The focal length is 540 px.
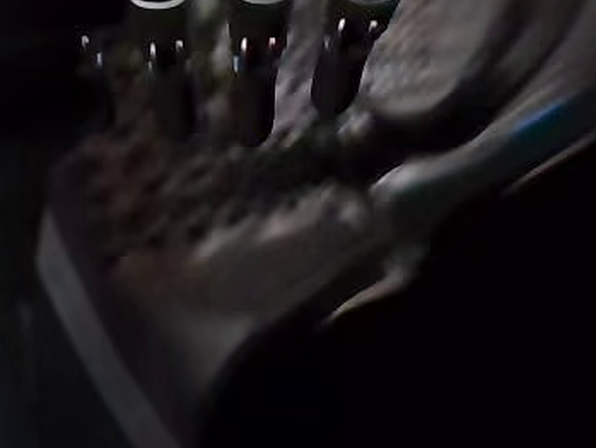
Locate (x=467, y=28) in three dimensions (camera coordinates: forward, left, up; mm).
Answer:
(153, -42, 50)

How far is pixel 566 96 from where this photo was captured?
0.163 metres

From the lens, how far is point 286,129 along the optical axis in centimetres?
14.5

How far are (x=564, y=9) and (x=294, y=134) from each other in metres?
0.076

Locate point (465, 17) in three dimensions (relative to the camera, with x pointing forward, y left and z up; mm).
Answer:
(153, -41, 52)

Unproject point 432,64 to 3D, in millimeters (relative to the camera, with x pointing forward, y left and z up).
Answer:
(156, -34, 42)

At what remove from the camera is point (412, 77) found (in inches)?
6.19

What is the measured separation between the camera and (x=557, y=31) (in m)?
0.160

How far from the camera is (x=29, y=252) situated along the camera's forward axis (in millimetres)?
62

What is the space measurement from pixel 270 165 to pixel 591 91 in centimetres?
8.6

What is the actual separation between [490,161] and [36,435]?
5.43 inches

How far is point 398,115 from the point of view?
15.9cm

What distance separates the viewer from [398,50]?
0.157 metres

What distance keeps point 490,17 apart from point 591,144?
0.162 feet

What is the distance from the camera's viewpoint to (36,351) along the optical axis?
0.087 meters

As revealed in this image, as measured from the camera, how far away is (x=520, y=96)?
0.539 feet
